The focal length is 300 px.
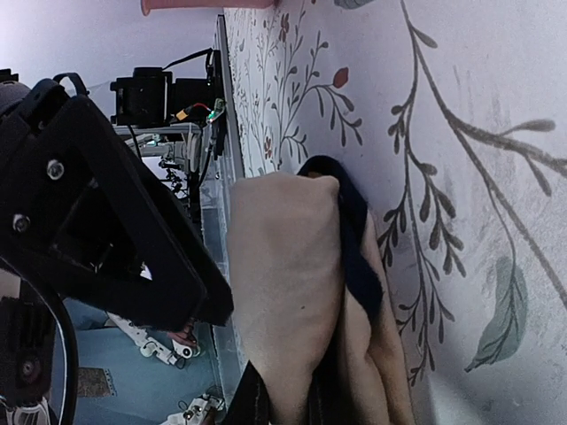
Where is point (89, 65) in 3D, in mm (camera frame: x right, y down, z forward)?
(-432, -321, 517)

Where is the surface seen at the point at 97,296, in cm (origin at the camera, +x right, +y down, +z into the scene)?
(-5.5, 2.5, 7.4)

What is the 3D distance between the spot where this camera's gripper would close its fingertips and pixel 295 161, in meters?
0.094

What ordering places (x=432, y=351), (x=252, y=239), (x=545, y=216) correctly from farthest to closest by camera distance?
(x=252, y=239), (x=432, y=351), (x=545, y=216)

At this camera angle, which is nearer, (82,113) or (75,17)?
(82,113)

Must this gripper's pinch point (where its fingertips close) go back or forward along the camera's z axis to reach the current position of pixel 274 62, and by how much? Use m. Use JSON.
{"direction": "forward", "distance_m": 0.083}

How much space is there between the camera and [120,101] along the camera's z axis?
0.348m

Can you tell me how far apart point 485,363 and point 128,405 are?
1079mm

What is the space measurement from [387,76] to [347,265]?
0.055 meters

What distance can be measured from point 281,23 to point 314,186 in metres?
0.130

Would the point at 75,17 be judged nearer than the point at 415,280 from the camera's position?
No

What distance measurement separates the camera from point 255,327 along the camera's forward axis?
0.077 metres

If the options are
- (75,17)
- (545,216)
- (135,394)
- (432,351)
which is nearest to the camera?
(545,216)

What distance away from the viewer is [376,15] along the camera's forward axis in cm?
7.8

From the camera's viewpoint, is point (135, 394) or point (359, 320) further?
point (135, 394)

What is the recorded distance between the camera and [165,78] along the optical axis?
367 millimetres

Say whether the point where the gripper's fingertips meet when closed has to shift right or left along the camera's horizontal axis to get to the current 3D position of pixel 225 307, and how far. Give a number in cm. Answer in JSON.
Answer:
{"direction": "left", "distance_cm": 2.9}

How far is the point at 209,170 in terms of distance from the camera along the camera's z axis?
495 mm

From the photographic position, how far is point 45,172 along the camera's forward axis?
0.249 ft

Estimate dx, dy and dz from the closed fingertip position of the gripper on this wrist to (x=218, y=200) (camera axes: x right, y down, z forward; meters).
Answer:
(-0.095, -0.066, 0.325)

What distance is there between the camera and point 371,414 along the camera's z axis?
6.8 centimetres

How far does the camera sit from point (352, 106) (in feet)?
0.317

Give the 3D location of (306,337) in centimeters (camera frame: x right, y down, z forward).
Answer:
(0.6, 3.3, 7.5)

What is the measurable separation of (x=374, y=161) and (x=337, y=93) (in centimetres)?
3.5

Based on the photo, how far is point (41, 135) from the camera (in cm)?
7.3

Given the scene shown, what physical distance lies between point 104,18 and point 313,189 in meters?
0.622

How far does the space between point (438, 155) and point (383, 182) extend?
0.074ft
